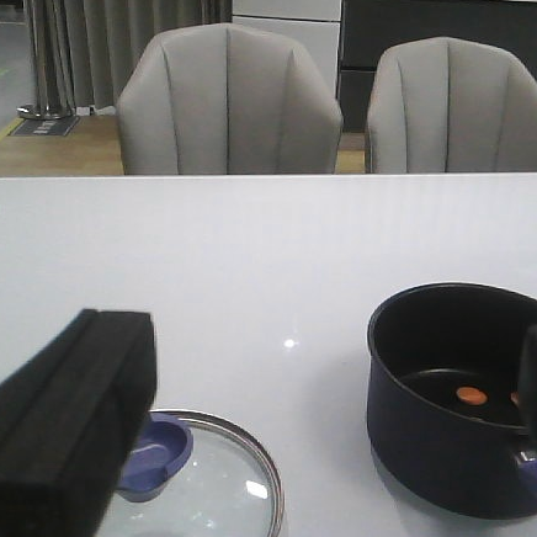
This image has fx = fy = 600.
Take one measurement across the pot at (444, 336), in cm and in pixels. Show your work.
Real size ≈ 17.5 cm
Opposite edges: (447, 508), (476, 284)
Size in pixels = √((476 - 447)² + (508 - 284)²) = 226 px
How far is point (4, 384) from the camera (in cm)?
8.0
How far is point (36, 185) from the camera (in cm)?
86.9
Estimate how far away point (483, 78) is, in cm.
146.3
